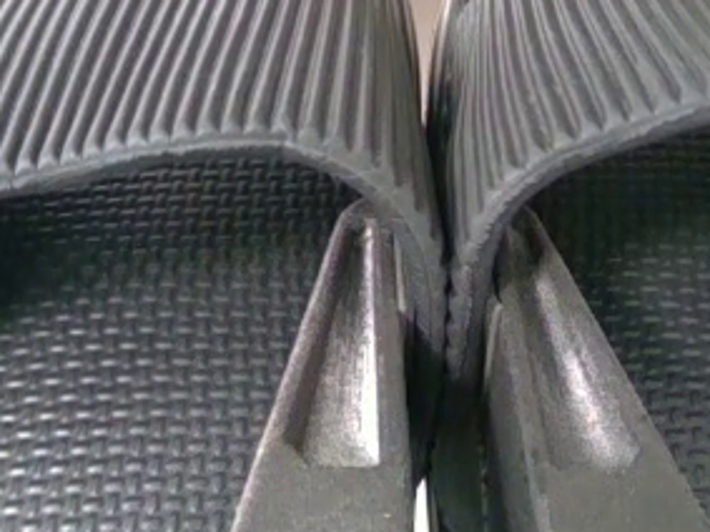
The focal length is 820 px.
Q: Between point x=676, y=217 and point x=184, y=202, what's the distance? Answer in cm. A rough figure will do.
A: Just about 7 cm.
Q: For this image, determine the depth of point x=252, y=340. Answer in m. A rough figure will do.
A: Looks like 0.11 m.
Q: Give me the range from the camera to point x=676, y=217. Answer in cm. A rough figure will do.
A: About 12 cm.
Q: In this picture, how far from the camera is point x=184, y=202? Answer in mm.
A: 124 mm, roughly.
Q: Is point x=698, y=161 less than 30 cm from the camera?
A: Yes
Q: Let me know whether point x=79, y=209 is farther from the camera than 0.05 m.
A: Yes
